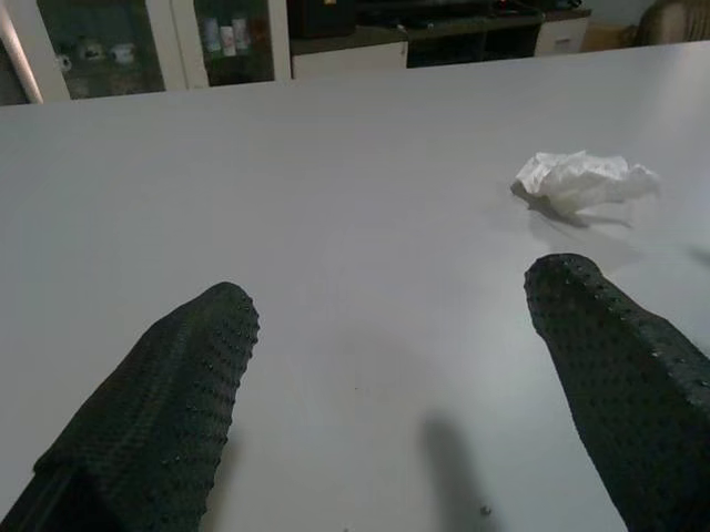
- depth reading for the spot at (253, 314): 10.2 cm
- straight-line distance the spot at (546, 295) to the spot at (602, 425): 2.8 cm
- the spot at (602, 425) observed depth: 7.6 cm
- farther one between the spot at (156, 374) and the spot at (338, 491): the spot at (338, 491)
